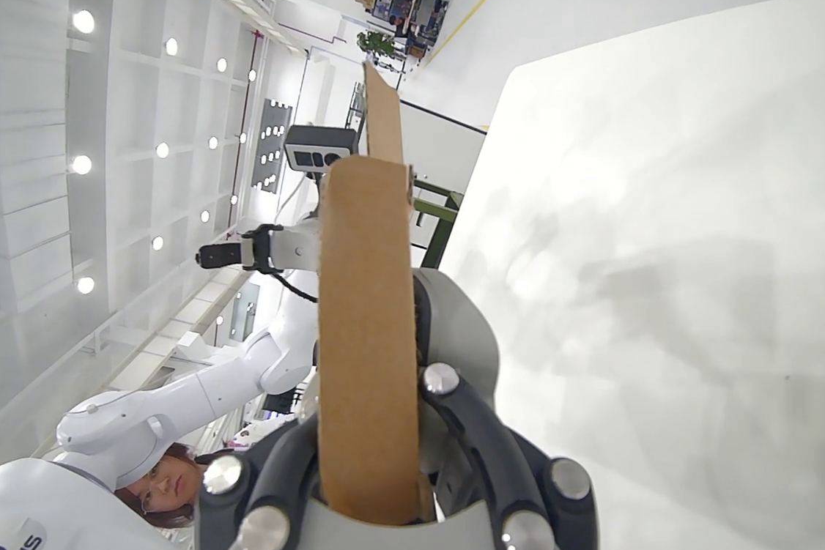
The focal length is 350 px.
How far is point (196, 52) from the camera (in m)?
4.85
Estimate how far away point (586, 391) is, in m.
0.27
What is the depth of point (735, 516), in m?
0.15
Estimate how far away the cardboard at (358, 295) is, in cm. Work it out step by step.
True size ≈ 2.0 cm
Opposite edges: (320, 298), (412, 292)
Size in the image = √((412 − 320)² + (298 − 292)²) = 92 px
Depth = focal length × true size ÷ size in the image = 350 × 2.0 ÷ 92 = 7.6 cm
